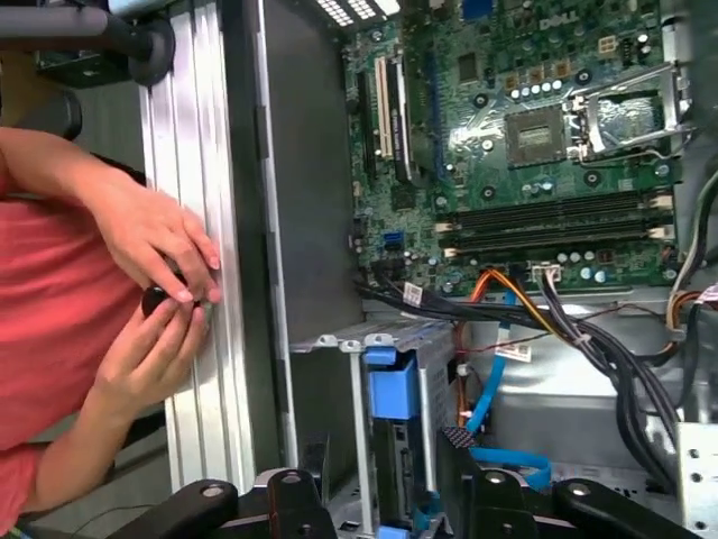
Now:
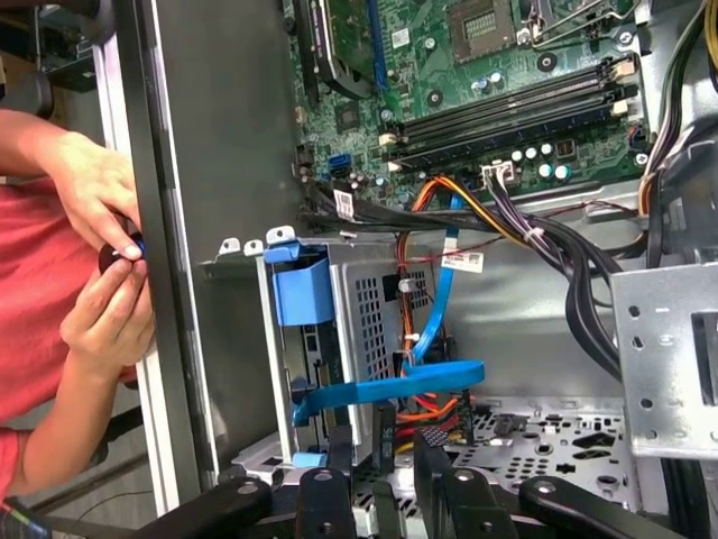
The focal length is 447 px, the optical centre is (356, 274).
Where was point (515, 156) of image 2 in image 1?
[561, 258]
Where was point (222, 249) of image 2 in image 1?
[318, 343]
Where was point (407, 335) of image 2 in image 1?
[461, 412]
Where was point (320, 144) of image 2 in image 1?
[374, 218]
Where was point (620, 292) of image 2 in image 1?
[685, 438]
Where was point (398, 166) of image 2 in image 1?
[454, 254]
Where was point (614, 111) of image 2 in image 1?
[652, 235]
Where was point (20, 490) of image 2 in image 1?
[31, 507]
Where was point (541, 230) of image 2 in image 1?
[589, 336]
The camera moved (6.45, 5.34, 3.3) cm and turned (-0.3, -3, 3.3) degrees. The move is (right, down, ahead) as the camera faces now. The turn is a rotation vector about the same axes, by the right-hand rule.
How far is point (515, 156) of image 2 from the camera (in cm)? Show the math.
In image 1: (561, 258)
Lens distortion: small
Without the rotation = (561, 258) rotated by (0.3, 3, -3.3) degrees = (589, 242)
Parallax in y = 242 − 156 = 86 px
Pixels from centre = 242 − 274 = -32 px
Depth = (focal length × move down − pixels from centre × move ahead) ÷ parallax = (447 × 5.34 − (-32) × 3.3) ÷ 86 = (2386.98 − (-105.6)) ÷ 86 = 2492.58 ÷ 86 = 29.0 cm
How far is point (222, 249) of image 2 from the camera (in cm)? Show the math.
In image 1: (318, 343)
Lens distortion: small
Without the rotation = (318, 343) rotated by (0.3, 3, -3.3) degrees = (345, 342)
Parallax in x = 345 − 222 = 123 px
Pixels from centre = 345 − 356 = -11 px
Depth = (focal length × move right − pixels from centre × move ahead) ÷ parallax = (447 × 6.45 − (-11) × 3.3) ÷ 123 = (2883.15 − (-36.3)) ÷ 123 = 2919.45 ÷ 123 = 23.7 cm
